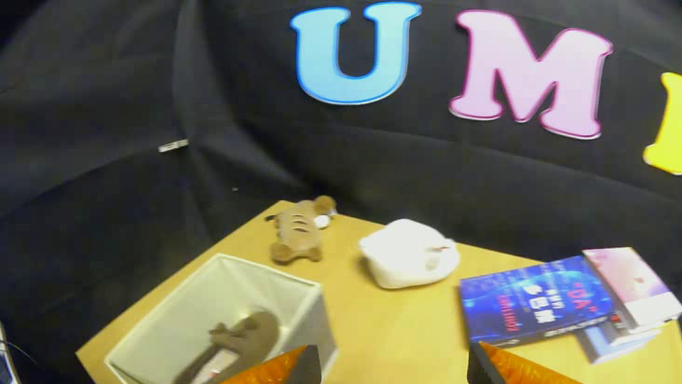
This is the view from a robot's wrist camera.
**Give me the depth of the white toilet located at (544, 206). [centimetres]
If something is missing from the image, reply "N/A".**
N/A

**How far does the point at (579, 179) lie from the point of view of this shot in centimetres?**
56.3

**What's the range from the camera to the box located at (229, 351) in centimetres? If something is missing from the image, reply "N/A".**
39.2

